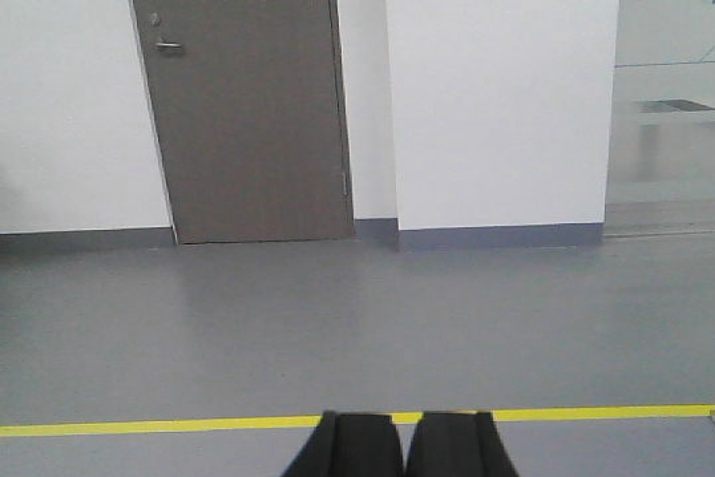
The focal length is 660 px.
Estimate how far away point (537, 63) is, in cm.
278.0
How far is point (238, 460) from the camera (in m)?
1.635
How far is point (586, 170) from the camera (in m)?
2.947
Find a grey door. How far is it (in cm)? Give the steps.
Location: (247, 118)
Opposite edges: (156, 126), (344, 111)
Size in pixels = sqrt((344 - 156)^2 + (126 - 111)^2) = 189 px
Real size ≈ 90.1 cm
Depth = focal length * real size / size in pixels = 660 * 90.1 / 189 = 314.6 cm
